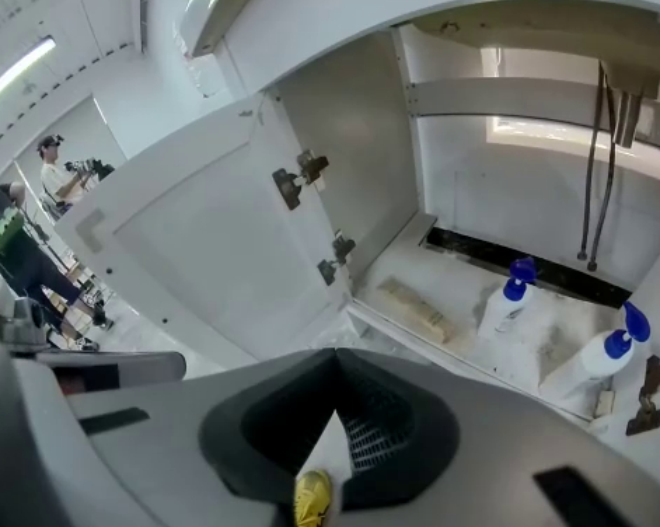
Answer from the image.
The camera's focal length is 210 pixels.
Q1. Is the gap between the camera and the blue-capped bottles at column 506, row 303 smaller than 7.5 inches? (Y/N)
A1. N

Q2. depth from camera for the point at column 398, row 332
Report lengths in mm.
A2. 418 millimeters, roughly.

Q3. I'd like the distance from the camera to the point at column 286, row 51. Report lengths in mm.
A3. 140 millimeters from the camera.

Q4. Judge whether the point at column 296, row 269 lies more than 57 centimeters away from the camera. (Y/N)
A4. N

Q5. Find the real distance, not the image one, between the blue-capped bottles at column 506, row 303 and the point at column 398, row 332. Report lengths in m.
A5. They're about 0.215 meters apart.

